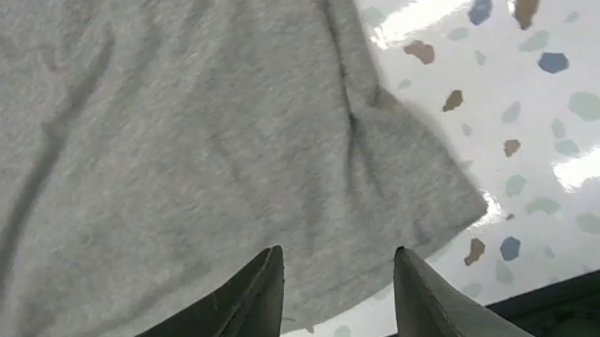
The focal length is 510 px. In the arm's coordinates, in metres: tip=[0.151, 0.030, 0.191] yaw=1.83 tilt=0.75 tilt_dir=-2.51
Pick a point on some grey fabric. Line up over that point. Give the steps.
Grey fabric: pixel (156, 106)
Going straight down, the gripper lands at: (432, 173)
Error right in the image ≈ -0.202 m
Error up in the image ≈ 0.042 m
Image right, in the arm's axes = (cos(yaw), sin(yaw)) = (cos(1.83), sin(1.83)) = (-0.256, 0.967)
Image up, in the arm's axes = (-sin(yaw), cos(yaw)) = (-0.967, -0.256)
Move = error right × image right + error up × image up = -0.202 × (-0.256, 0.967) + 0.042 × (-0.967, -0.256) = (0.011, -0.206) m
Goal = tip + move = (0.151, 0.030) + (0.011, -0.206) = (0.162, -0.176) m
Length of the move = √(0.011² + (-0.206)²) = 0.206 m
Lined up to begin with (within 0.02 m)? 0.206 ≥ 0.02, so no
